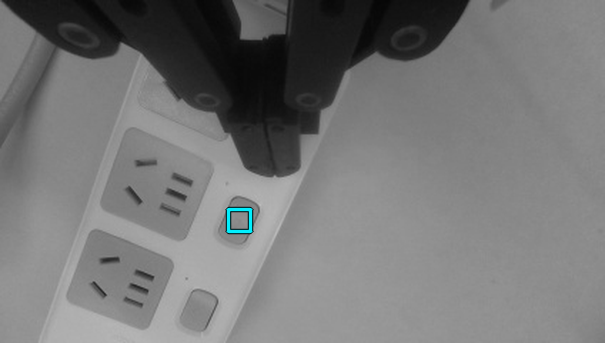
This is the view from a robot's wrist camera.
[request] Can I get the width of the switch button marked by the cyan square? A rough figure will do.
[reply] 11 millimetres
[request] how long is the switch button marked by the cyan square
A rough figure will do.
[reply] 18 millimetres
